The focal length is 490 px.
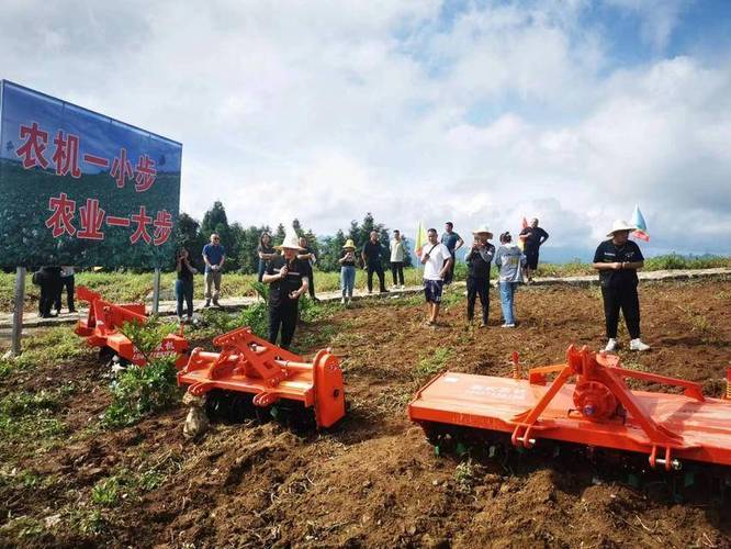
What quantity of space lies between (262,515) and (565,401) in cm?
220

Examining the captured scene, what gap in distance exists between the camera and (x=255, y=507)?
10.9 ft

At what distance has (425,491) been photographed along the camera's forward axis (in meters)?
3.22

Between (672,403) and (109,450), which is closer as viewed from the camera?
(672,403)

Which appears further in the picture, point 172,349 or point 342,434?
point 172,349

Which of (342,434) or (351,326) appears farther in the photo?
(351,326)

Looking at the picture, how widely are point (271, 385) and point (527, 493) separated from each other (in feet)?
7.39

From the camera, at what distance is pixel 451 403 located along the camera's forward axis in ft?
11.5

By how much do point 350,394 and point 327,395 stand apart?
1112 millimetres

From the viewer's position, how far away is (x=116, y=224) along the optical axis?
8.95 metres

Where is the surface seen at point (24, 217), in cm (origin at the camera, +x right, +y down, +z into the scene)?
(-509, -84, 738)

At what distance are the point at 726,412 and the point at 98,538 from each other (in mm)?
4096

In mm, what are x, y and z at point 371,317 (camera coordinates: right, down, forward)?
(121, 869, 9914)

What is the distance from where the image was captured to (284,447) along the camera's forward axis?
13.3ft

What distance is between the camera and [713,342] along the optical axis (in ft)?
20.6

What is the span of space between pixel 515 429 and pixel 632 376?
0.86 m

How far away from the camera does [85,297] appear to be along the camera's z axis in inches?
281

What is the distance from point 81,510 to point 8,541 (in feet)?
1.41

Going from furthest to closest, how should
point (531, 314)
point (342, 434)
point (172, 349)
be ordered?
point (531, 314) > point (172, 349) > point (342, 434)

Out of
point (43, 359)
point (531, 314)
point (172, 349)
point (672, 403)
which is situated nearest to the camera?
point (672, 403)

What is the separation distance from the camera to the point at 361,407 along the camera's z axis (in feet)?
16.1

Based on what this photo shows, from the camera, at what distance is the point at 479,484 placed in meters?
3.29

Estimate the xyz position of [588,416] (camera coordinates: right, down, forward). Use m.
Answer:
(1.40, 0.89, 3.11)
